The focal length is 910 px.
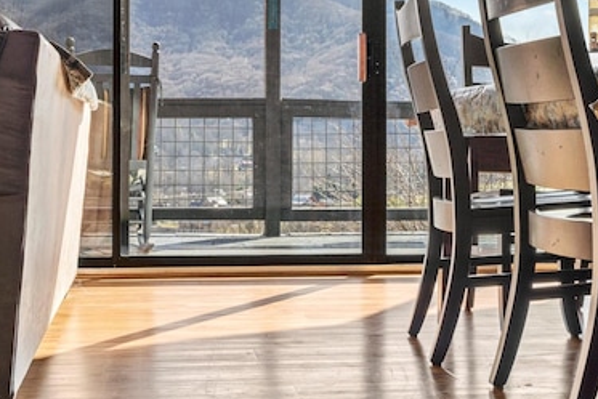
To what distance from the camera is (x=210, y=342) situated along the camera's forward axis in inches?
113

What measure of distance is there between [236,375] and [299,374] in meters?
0.17

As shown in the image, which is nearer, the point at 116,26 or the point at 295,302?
the point at 295,302

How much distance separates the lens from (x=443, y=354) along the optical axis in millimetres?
2516

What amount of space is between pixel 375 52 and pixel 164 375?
8.65 ft

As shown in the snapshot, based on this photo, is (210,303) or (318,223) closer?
(210,303)

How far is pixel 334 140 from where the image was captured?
4.63 metres

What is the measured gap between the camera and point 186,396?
7.25ft

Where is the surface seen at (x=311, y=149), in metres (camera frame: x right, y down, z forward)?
(0.06, -0.25, 4.62)

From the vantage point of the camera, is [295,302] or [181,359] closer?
[181,359]

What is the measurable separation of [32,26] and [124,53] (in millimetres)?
475

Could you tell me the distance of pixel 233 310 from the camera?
11.4ft

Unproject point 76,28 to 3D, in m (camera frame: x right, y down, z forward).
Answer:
(-1.11, -0.85, 4.46)

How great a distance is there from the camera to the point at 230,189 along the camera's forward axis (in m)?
4.60

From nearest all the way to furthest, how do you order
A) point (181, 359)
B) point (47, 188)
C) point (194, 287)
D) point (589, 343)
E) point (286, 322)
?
point (589, 343), point (47, 188), point (181, 359), point (286, 322), point (194, 287)

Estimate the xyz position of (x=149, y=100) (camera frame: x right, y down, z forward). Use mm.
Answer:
(-747, -498, 4527)

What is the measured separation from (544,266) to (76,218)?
249 centimetres

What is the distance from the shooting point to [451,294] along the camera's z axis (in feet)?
8.35

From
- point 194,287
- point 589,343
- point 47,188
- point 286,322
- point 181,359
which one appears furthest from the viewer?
point 194,287

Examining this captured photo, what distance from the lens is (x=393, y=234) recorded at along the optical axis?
15.4 ft

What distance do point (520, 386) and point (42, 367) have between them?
127 cm

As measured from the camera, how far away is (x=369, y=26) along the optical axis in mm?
4618

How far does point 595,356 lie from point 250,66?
120 inches
